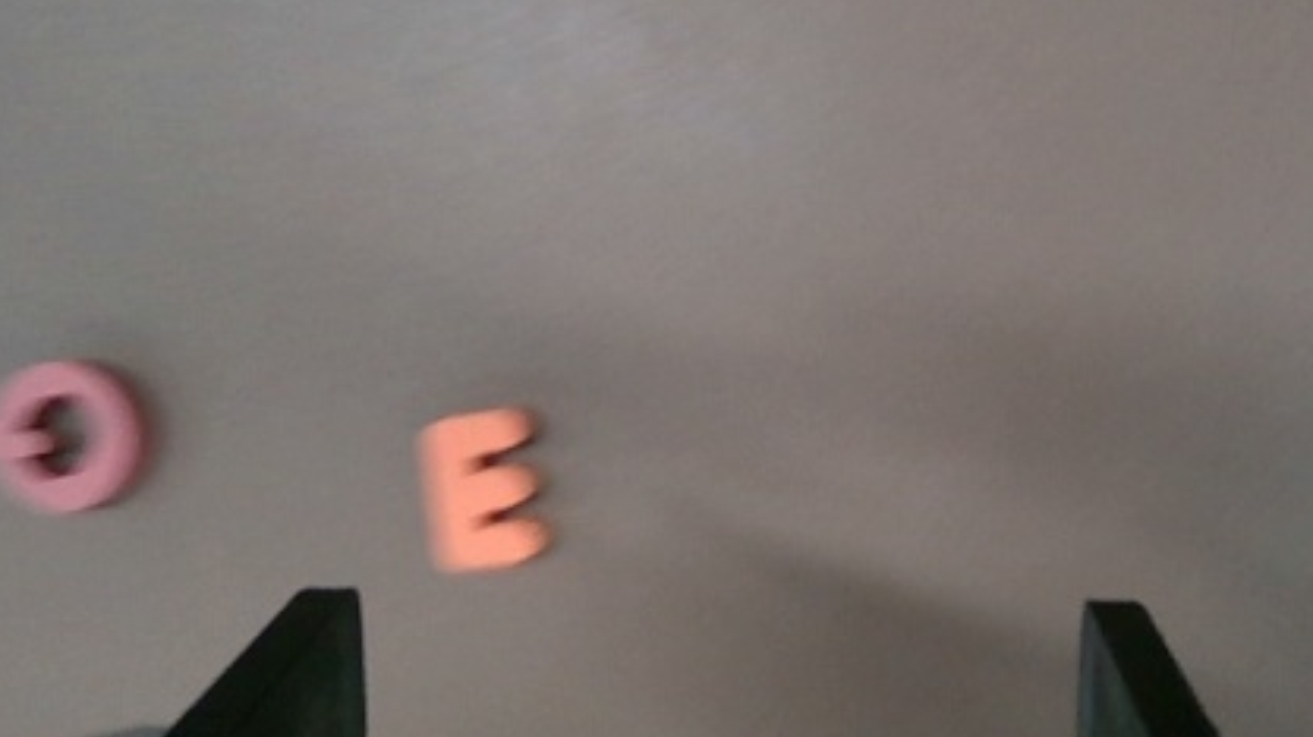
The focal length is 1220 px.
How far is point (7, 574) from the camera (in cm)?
27.0
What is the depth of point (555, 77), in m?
0.26
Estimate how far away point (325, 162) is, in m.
0.27
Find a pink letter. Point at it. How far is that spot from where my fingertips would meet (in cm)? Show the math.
Where the fingertips would meet: pixel (723, 657), depth ≈ 16.4 cm
Pink letter: pixel (61, 436), depth ≈ 26.9 cm
Ahead = object depth − fingertip depth = 26.9 − 16.4 = 10.5 cm
Right of the fingertips ≈ -15.4 cm
Down from the fingertips ≈ -0.9 cm
Distance = √(ahead² + right² + down²) = √(10.5² + (-15.4)² + (-0.9)²) = 18.7 cm
